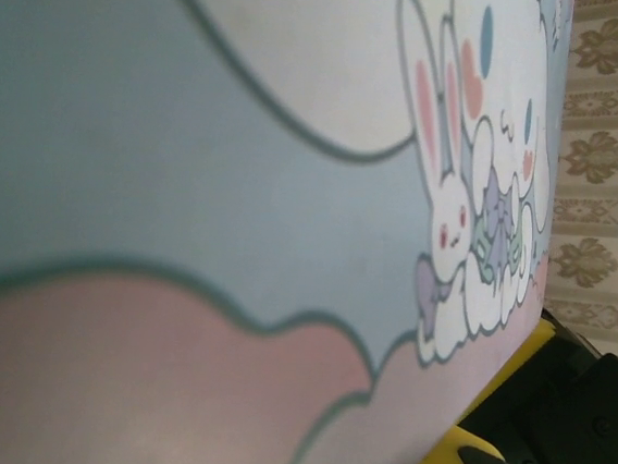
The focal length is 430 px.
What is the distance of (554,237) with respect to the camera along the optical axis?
595mm

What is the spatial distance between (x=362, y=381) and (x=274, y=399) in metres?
0.014

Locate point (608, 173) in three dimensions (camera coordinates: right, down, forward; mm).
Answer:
(395, -77, 563)

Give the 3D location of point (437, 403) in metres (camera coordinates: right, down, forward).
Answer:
(0.020, 0.027, 0.066)

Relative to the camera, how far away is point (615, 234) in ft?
1.846

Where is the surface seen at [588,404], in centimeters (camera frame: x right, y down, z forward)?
(9.4, 5.8, 14.2)

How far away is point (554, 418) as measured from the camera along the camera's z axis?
147 mm

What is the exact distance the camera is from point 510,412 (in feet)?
0.521

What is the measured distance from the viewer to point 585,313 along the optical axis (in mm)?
582

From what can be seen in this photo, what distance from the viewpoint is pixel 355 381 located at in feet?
0.163

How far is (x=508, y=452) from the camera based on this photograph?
0.157 meters

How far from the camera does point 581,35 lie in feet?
1.869

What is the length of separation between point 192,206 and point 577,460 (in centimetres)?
16.1

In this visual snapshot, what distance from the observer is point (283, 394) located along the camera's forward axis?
42 mm
